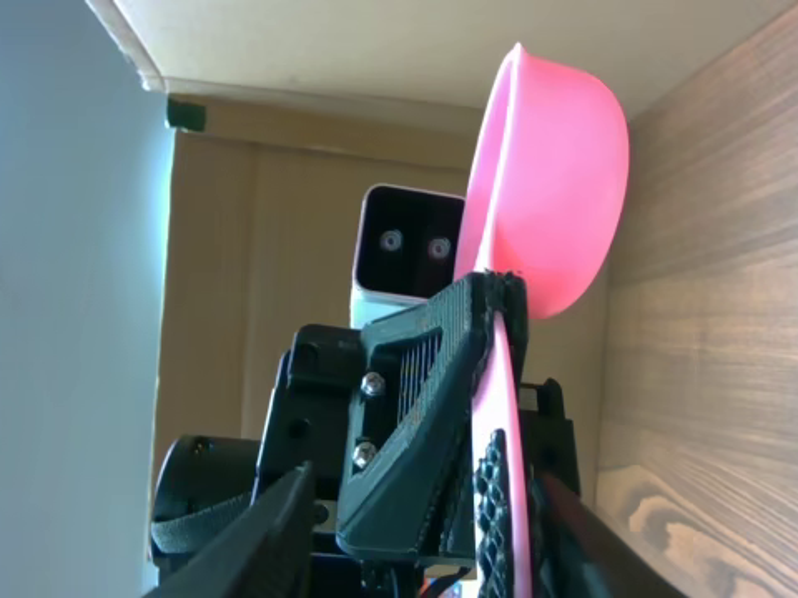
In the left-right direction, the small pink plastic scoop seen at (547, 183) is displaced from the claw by 2.8 cm to the right.
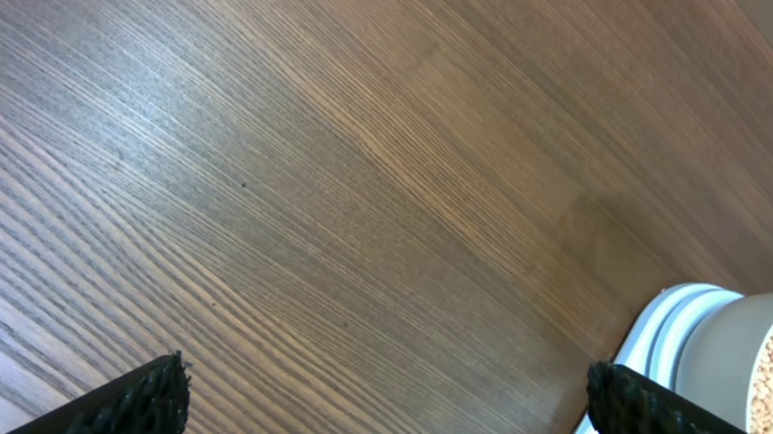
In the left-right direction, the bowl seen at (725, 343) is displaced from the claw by 22.1 cm to the right.
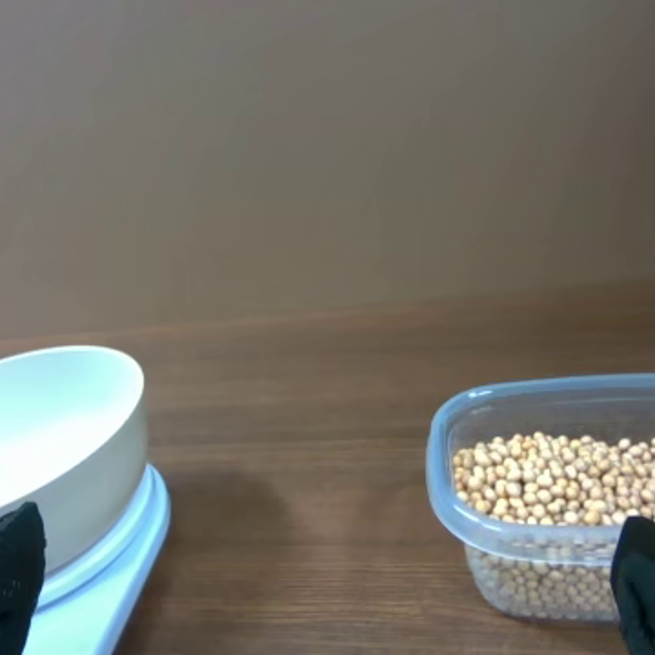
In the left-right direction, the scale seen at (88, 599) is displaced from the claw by 12.5 cm to the left.
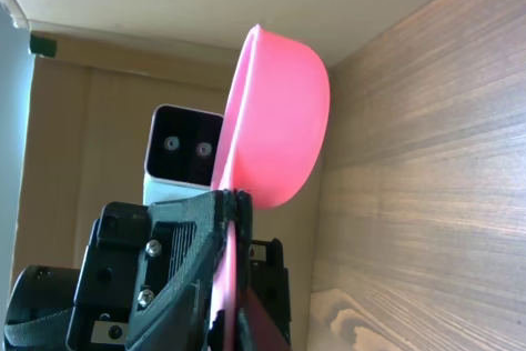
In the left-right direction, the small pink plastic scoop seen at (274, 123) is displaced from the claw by 1.8 cm to the right.
